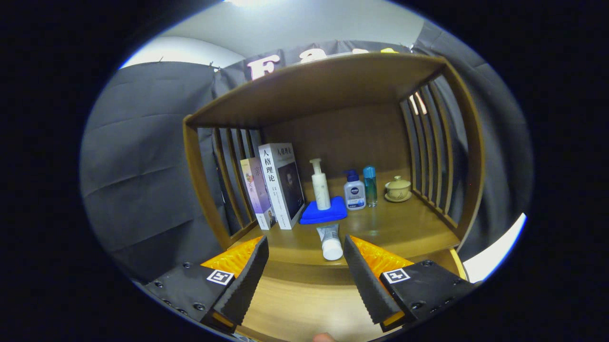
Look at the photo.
(1) Give me the range from the camera to the spot at pixel (226, 254). In meters, please. Leave out the unit.
Solution: 0.095
(2) Work out how far the spot at pixel (195, 150) is from the camera's viewpoint. In meters, please. Leave out the unit.
Solution: 0.285
(3) What is the true 3D distance from the spot at pixel (410, 118) to the spot at pixel (410, 169) in meters? Leave out the unit.
Solution: 0.196
(4) Camera-wise, the spot at pixel (410, 169) or the spot at pixel (377, 253), which is closer?
Solution: spot at pixel (377, 253)
(5) Could you check if the spot at pixel (310, 173) is closer to the camera than 1.3 meters? Yes or no?
Solution: yes
(6) Estimate how far from the lens the spot at pixel (350, 205) is. In meters, please. Leave out the unit.
Solution: 0.444
(7) what is distance of the spot at pixel (410, 118) to the camera
In meters, please. Leave out the unit.
Solution: 0.372
